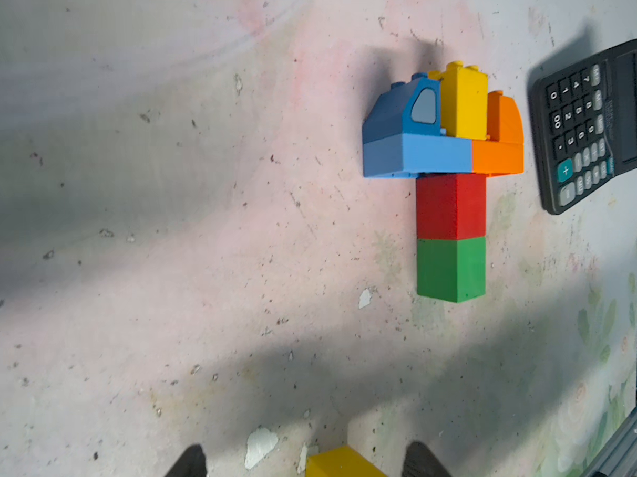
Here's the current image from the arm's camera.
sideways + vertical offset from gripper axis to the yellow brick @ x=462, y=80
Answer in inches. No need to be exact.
Move the gripper 4 inches right and 3 inches up.
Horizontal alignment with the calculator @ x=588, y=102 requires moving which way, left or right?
The calculator @ x=588, y=102? right.
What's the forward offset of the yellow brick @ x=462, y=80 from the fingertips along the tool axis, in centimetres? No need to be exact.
17 centimetres forward.
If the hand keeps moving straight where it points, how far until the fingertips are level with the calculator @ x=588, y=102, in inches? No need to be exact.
11 inches or so.
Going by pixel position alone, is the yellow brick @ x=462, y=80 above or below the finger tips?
In the frame, the yellow brick @ x=462, y=80 is above the finger tips.
